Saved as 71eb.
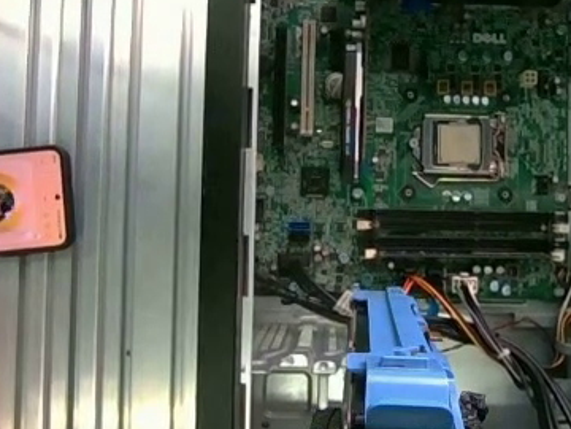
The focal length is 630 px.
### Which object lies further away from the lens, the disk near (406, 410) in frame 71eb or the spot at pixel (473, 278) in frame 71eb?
The spot at pixel (473, 278) in frame 71eb

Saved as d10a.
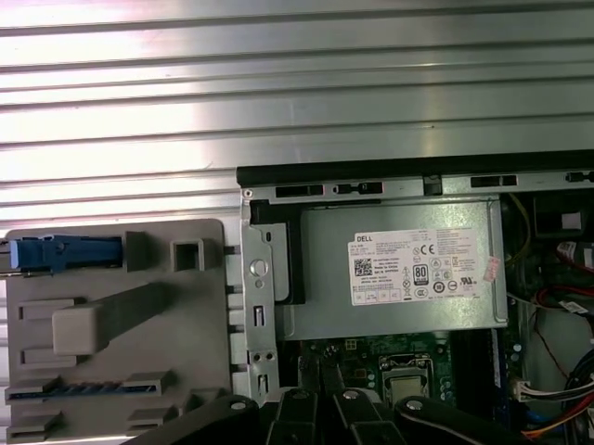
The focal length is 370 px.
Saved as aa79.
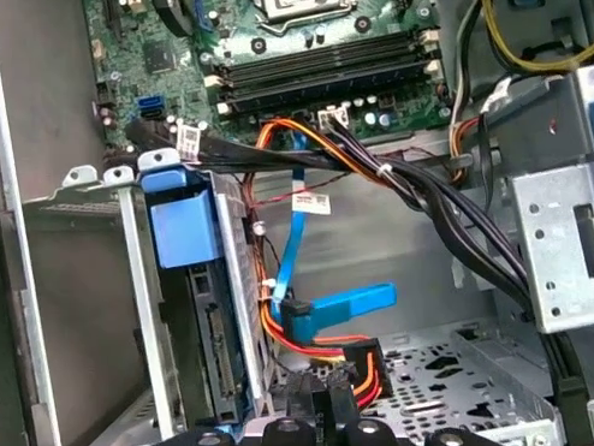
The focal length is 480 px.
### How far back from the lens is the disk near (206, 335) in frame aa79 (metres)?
0.197m

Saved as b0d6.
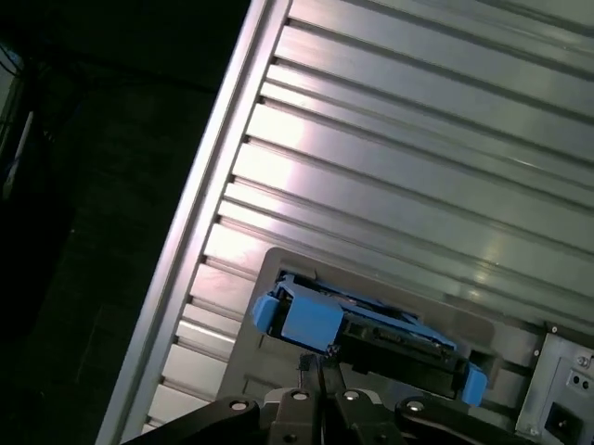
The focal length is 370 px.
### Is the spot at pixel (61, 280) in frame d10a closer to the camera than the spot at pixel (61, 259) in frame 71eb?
Yep

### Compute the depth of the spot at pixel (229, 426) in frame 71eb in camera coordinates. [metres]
0.323m

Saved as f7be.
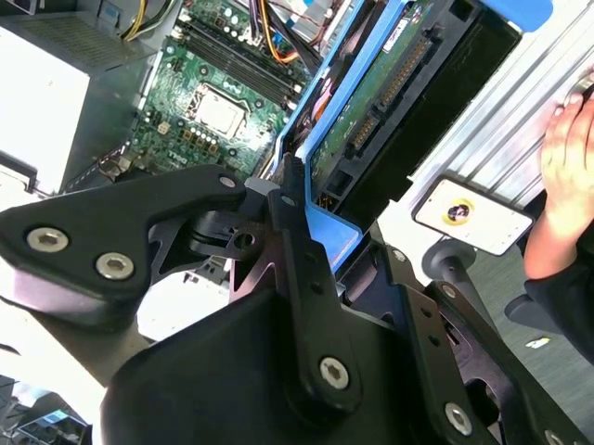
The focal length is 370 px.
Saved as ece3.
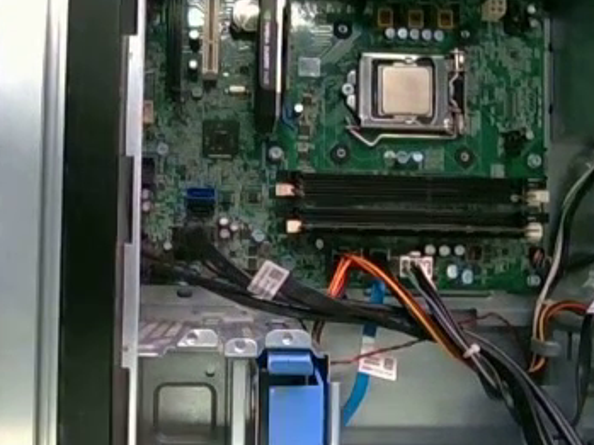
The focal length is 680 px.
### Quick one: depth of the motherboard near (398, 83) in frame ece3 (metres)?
0.406m

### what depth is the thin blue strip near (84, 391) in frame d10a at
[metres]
0.340m

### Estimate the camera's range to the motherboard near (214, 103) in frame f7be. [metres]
0.448m

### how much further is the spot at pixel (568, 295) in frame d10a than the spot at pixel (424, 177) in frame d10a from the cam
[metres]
0.100m

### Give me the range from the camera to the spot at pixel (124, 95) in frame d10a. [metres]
0.376m

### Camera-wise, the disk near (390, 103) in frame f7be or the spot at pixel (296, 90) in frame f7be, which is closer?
The disk near (390, 103) in frame f7be

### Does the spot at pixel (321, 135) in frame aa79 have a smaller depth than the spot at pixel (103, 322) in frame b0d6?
Yep

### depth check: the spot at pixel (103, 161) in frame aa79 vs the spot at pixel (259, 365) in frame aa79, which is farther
The spot at pixel (103, 161) in frame aa79

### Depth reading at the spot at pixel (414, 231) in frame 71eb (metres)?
0.465m

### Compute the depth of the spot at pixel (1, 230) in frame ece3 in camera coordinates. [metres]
0.397m

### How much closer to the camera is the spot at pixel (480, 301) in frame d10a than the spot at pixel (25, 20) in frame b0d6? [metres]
0.944m

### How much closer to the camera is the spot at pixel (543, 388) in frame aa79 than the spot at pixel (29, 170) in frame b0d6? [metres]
0.841m

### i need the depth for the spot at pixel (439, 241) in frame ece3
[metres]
0.403m

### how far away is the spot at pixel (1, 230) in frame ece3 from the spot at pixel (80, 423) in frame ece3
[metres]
0.209m

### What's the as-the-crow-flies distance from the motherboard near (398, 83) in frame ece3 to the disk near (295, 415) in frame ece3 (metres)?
0.226m

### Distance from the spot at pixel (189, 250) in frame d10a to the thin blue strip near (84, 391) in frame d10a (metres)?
0.163m

